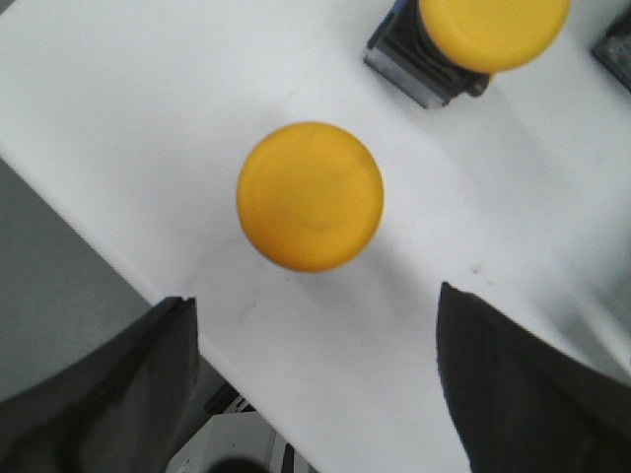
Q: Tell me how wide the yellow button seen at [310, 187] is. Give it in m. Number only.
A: 0.038
